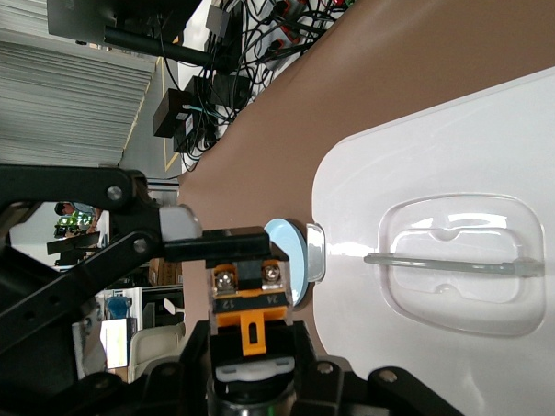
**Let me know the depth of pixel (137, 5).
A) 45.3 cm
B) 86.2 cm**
B)

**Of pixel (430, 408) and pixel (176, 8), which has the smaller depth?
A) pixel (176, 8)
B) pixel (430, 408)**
B)

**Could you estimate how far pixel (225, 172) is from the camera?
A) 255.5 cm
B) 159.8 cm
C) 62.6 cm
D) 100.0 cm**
D)

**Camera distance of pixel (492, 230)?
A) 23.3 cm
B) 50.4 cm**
A)

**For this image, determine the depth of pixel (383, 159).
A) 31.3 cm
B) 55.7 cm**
A)

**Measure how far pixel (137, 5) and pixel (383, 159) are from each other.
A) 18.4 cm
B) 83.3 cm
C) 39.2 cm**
B)

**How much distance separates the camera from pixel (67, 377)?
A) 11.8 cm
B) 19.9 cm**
A)

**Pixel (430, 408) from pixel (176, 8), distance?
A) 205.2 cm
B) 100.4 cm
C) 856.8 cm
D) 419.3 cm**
B)

